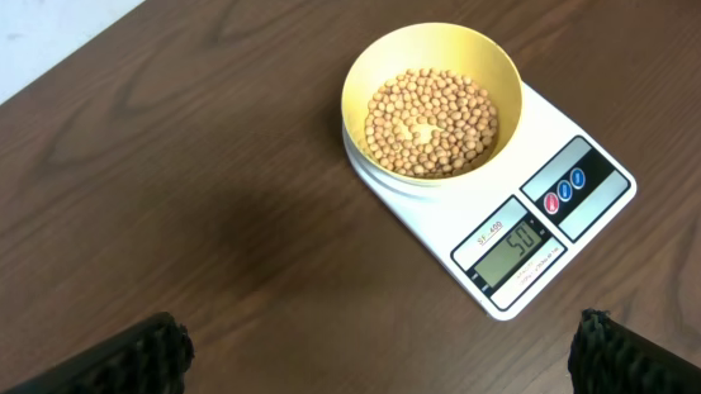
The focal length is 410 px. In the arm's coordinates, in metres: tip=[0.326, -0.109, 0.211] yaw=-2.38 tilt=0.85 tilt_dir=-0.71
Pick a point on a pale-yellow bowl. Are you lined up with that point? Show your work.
Pale-yellow bowl: pixel (432, 44)
Where the gripper would land if lowered straight down: (411, 355)
Gap right in the picture ~ 0.021 m
Gap up in the picture ~ 0.218 m
Picture right, in the arm's axes = (cos(yaw), sin(yaw)) = (cos(-2.38), sin(-2.38)) = (-0.724, -0.690)
Picture up, in the arm's axes = (-sin(yaw), cos(yaw)) = (0.690, -0.724)
Move = gap right * picture right + gap up * picture up = 0.021 * (-0.724, -0.690) + 0.218 * (0.690, -0.724) = (0.135, -0.172) m
Target = tip + move = (0.326, -0.109) + (0.135, -0.172) = (0.461, -0.281) m
Distance to move = sqrt(0.135**2 + (-0.172)**2) = 0.219 m
Lined up (within 0.02 m)? 0.219 >= 0.02, so no
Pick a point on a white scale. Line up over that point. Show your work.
White scale: pixel (505, 228)
Where the gripper would land if lowered straight down: (411, 355)
Gap right in the picture ~ 0.070 m
Gap up in the picture ~ 0.088 m
Picture right, in the arm's axes = (cos(yaw), sin(yaw)) = (cos(-2.38), sin(-2.38)) = (-0.724, -0.690)
Picture up, in the arm's axes = (-sin(yaw), cos(yaw)) = (0.690, -0.724)
Move = gap right * picture right + gap up * picture up = 0.070 * (-0.724, -0.690) + 0.088 * (0.690, -0.724) = (0.010, -0.112) m
Target = tip + move = (0.326, -0.109) + (0.010, -0.112) = (0.336, -0.221) m
Distance to move = sqrt(0.010**2 + (-0.112)**2) = 0.112 m
Lined up already (within 0.02 m)? 0.112 >= 0.02, so no
